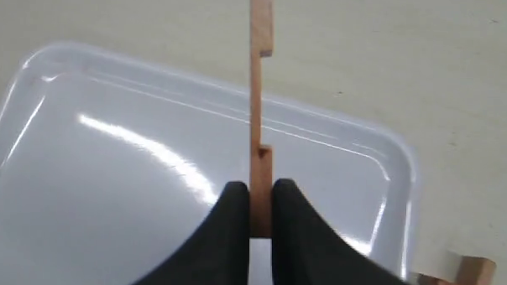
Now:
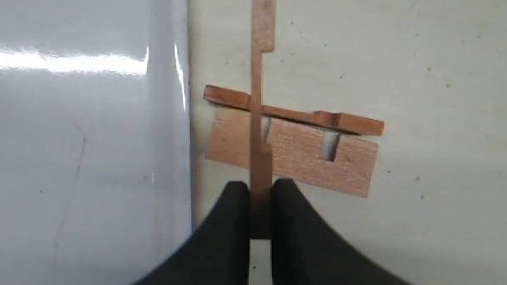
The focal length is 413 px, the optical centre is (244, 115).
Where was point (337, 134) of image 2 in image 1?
out of view
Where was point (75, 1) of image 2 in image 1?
[329, 159]
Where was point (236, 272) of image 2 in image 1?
on the gripper
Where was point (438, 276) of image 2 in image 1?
out of view
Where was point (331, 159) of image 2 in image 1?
out of view
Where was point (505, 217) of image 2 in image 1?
out of view
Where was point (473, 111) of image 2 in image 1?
out of view
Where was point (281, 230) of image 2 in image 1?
on the gripper
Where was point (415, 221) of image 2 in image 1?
out of view
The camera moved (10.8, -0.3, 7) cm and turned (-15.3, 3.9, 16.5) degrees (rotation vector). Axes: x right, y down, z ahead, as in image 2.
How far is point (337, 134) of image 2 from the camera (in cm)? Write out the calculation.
Match in image 1: out of view, so can't triangulate
Estimated depth: about 19.3 cm
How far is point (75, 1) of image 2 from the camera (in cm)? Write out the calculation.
Match in image 1: (329, 159)
Lens distortion: small
Corrected for the turn = (329, 159) rotated by (15.3, -3.9, -16.5) degrees = (294, 27)
Parallax in x = 294 - 75 = 219 px
Pixels from centre = 294 - 244 = 50 px
Depth = (focal length * move right - pixels from centre * move ahead) / parallax = (413 * 10.8 - 50 * 7) / 219 = (4460.4 - 350) / 219 = 4110.4 / 219 = 18.8 cm
